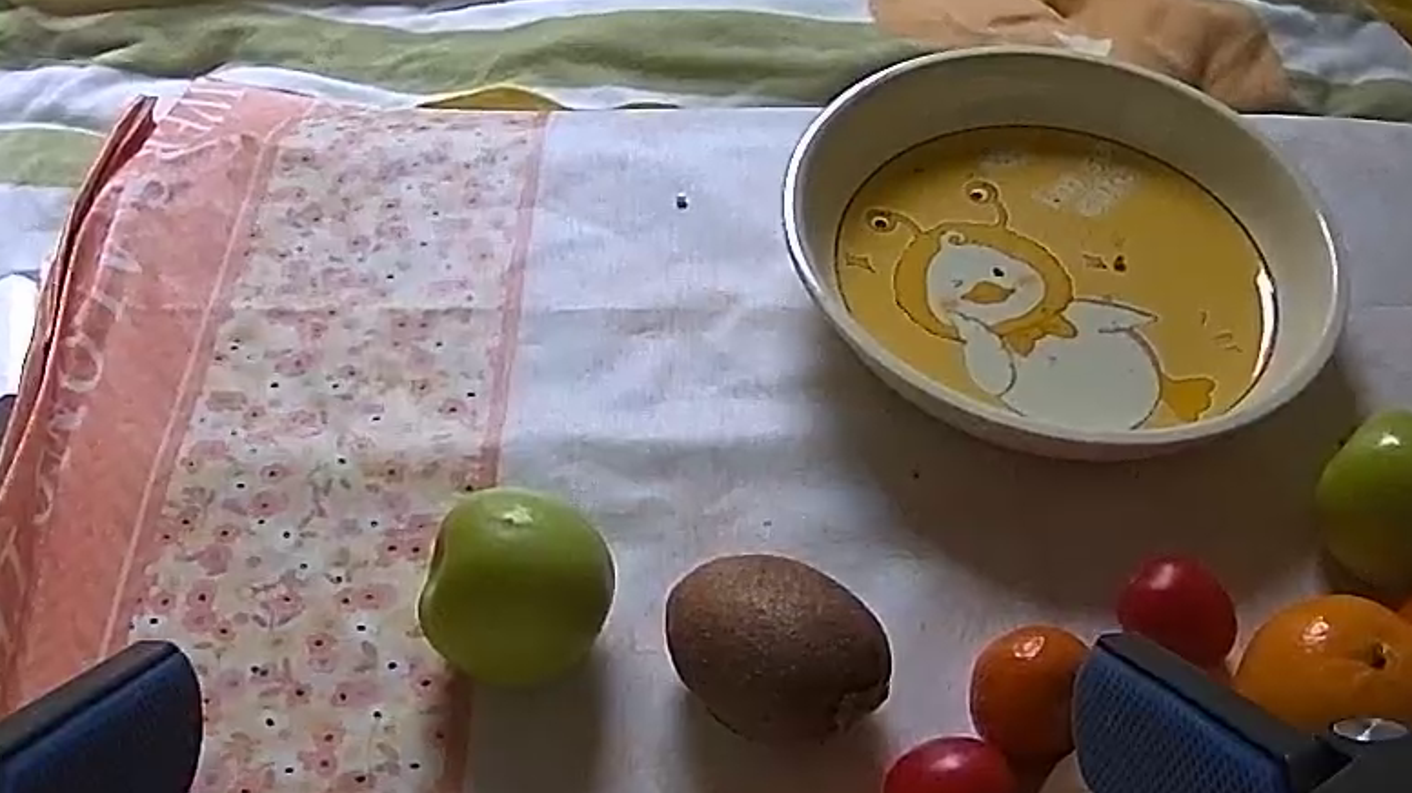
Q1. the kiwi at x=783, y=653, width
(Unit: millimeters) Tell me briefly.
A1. The breadth of the kiwi at x=783, y=653 is about 57 mm.

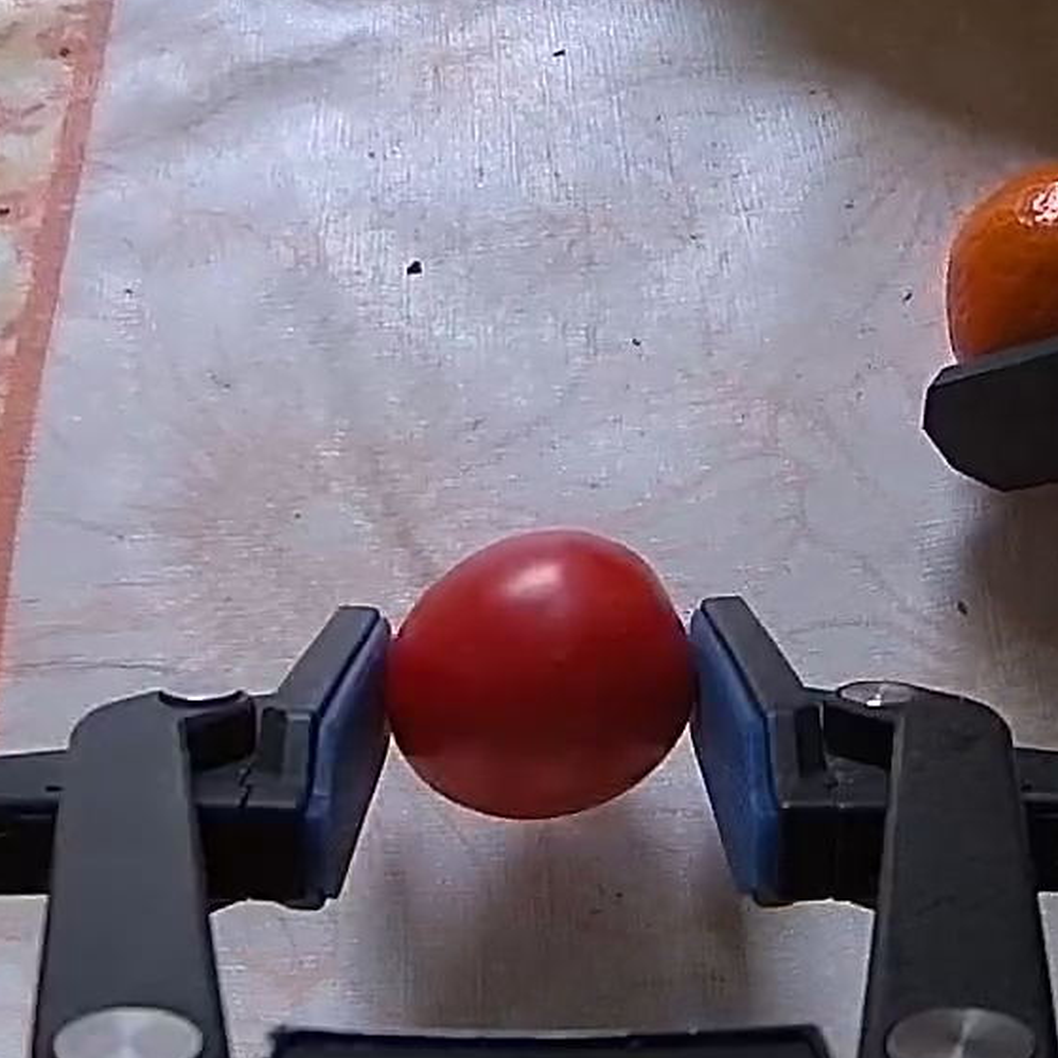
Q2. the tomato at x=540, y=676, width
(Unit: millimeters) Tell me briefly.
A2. The breadth of the tomato at x=540, y=676 is about 31 mm.

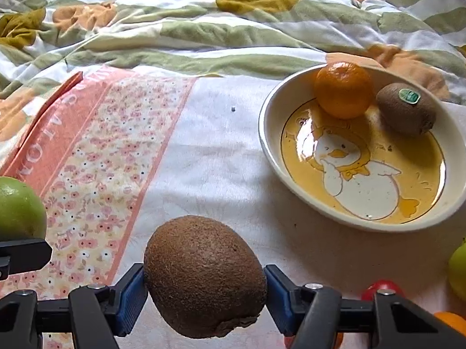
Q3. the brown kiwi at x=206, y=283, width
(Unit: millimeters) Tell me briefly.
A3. The breadth of the brown kiwi at x=206, y=283 is about 43 mm.

